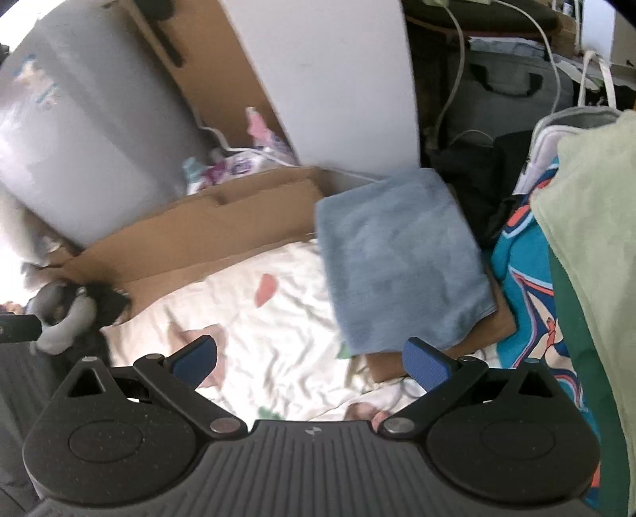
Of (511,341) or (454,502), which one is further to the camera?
(511,341)

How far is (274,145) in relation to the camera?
0.630m

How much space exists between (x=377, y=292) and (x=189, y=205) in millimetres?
437

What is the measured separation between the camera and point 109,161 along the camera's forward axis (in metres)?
0.519

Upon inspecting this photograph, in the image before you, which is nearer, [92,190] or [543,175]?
[543,175]

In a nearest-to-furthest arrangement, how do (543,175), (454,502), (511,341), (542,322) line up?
(454,502) → (543,175) → (542,322) → (511,341)

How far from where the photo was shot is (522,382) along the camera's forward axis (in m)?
0.067

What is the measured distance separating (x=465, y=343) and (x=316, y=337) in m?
0.290

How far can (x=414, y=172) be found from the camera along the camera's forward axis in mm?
505

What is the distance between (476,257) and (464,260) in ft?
0.070

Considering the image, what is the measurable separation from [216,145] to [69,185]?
458 millimetres

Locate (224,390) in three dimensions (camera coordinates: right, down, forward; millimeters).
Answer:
(-201, 264, 593)

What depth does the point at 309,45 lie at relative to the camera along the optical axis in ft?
1.118

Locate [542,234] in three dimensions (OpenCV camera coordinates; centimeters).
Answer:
(25.6, -4.0, 26.2)

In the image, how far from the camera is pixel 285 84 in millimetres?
397

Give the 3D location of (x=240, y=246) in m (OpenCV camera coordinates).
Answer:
(-0.190, -0.060, 0.735)

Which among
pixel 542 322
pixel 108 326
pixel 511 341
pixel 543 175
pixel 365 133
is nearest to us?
pixel 543 175

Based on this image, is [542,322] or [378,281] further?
[378,281]

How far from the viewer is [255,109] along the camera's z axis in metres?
0.728

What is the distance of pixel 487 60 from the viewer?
47.9 centimetres

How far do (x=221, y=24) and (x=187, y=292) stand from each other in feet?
2.296

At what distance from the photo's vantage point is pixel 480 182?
0.530 meters
